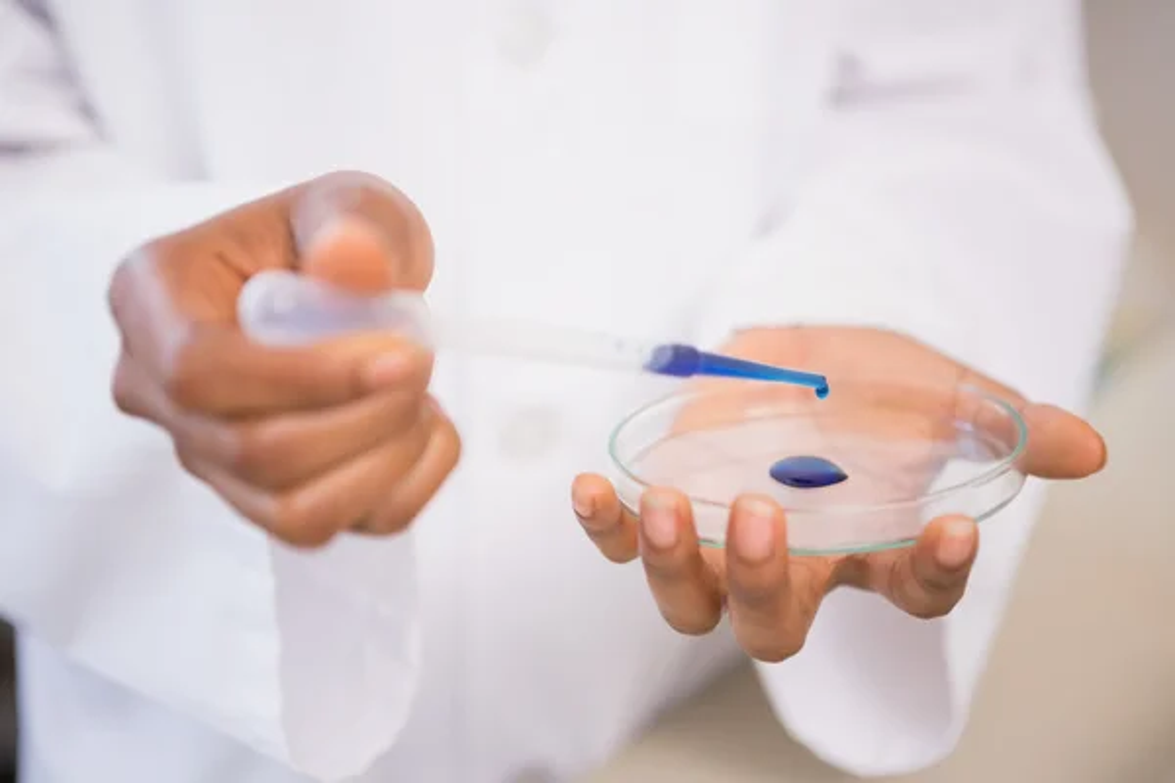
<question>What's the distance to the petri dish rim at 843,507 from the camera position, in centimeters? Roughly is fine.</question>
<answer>around 37 cm</answer>
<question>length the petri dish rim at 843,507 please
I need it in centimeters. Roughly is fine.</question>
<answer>around 10 cm</answer>
